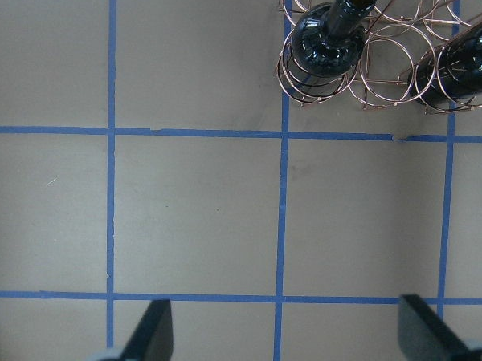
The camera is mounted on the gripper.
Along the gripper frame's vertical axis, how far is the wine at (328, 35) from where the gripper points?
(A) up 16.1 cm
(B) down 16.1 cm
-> A
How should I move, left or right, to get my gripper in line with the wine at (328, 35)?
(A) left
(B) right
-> B
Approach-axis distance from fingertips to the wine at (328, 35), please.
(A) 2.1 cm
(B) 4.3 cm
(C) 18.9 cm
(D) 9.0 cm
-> C
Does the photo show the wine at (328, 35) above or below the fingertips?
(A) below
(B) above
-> B
